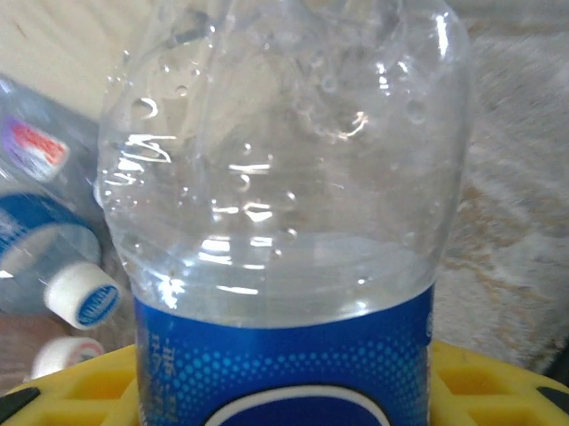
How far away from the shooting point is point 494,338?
16.3 cm

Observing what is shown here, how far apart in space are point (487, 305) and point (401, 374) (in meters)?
0.14

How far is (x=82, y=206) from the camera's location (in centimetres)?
21.0

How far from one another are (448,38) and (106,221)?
0.23m

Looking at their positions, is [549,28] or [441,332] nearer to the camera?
[441,332]

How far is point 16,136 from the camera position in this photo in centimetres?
21.4

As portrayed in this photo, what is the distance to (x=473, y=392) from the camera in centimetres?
7.1

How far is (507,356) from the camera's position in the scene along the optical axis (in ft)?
0.52

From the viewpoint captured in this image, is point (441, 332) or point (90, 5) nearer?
point (90, 5)

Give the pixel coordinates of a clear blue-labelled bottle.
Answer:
[283,221]

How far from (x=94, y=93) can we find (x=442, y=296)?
200 millimetres

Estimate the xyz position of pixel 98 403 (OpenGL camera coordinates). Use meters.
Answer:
(-0.031, -0.032, -0.060)

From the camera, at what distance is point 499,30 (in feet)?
0.66

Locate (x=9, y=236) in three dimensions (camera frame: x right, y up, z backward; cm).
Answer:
(-14.3, -1.2, -18.6)

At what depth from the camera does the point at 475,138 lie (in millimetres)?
189

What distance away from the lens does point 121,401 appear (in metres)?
0.06

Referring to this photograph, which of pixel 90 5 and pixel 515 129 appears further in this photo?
pixel 515 129

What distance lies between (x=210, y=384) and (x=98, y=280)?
0.17 meters
